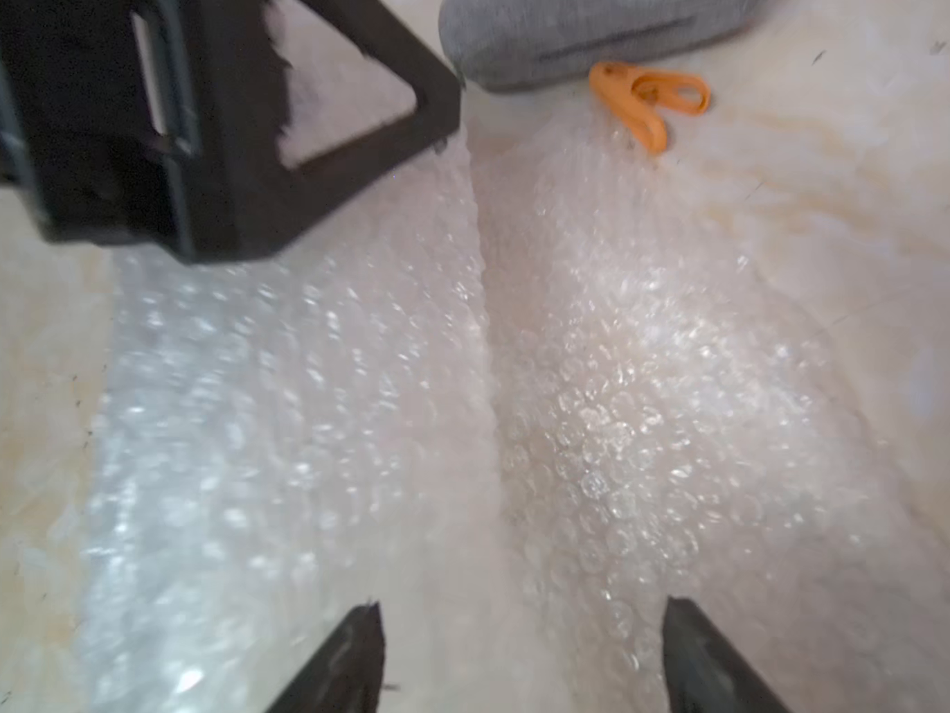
The forward distance from the fingertips along the gripper's pointing direction to the bubble wrap at (505, 417) is 9 centimetres.
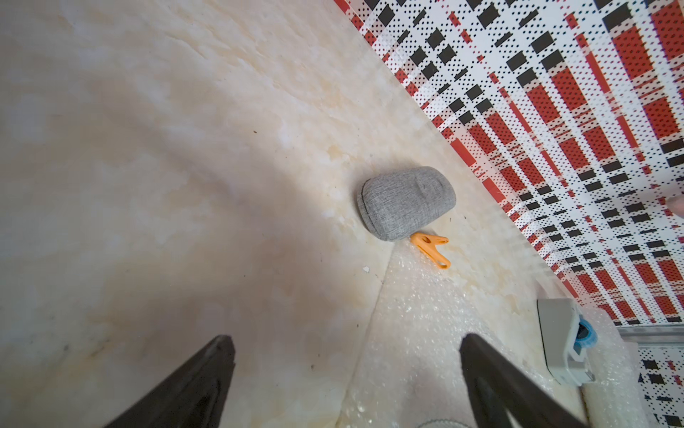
The forward distance from the fingertips along the gripper's pointing direction to the orange clip at (424, 241) is 16 centimetres.
